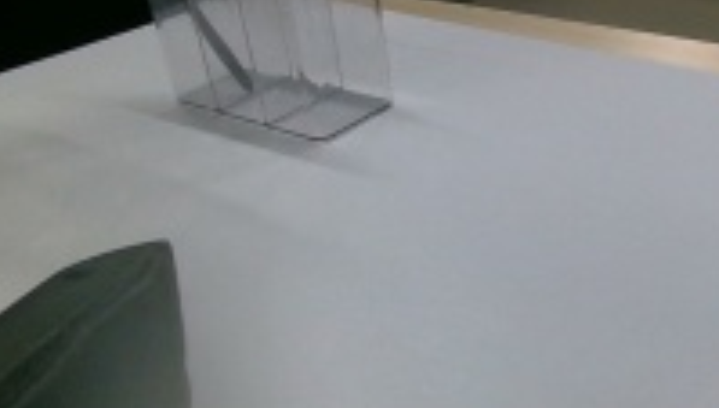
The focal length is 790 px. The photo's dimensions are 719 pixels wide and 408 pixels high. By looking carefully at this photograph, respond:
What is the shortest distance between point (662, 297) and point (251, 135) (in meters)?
0.25

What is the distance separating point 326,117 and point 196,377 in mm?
181

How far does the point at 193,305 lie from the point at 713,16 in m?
1.44

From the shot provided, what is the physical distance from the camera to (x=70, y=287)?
0.08m

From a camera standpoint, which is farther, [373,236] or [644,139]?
[644,139]

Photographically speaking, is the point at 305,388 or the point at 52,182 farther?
the point at 52,182

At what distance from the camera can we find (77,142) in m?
0.46

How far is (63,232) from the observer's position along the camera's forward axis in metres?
0.37

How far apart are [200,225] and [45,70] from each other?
289 millimetres

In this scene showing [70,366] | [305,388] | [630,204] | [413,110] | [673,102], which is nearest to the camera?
[70,366]

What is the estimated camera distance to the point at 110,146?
17.70 inches

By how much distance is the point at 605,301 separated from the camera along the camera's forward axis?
265 millimetres

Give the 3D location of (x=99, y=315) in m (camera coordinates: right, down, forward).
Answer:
(-0.024, 0.010, 0.078)

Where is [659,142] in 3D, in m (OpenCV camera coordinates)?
(0.144, -0.030, 0.360)

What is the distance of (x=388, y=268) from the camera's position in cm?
30.5

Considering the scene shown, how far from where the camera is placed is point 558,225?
0.31 meters

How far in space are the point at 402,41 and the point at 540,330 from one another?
1.041 ft

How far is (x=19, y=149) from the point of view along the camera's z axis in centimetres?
46.4

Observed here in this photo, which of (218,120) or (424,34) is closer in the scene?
(218,120)

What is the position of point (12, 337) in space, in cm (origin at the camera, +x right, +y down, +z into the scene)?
(-2.9, 1.2, 7.3)

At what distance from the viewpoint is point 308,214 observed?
1.156 ft

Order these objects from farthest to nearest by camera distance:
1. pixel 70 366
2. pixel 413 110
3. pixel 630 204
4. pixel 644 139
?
pixel 413 110 > pixel 644 139 > pixel 630 204 > pixel 70 366

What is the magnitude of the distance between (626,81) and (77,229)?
289 mm
